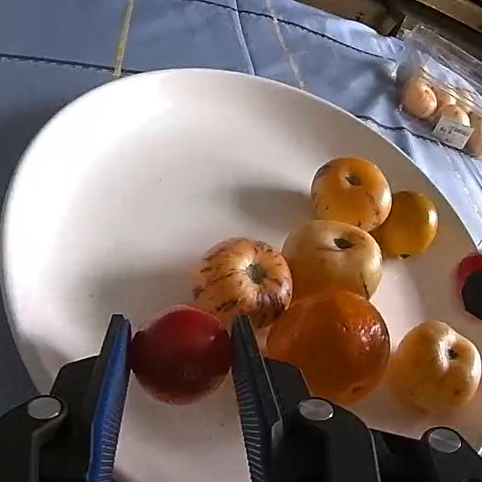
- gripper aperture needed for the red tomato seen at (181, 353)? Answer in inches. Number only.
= 1.1
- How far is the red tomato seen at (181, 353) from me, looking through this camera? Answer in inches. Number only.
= 4.4
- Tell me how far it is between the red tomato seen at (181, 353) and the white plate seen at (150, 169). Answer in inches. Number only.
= 5.0
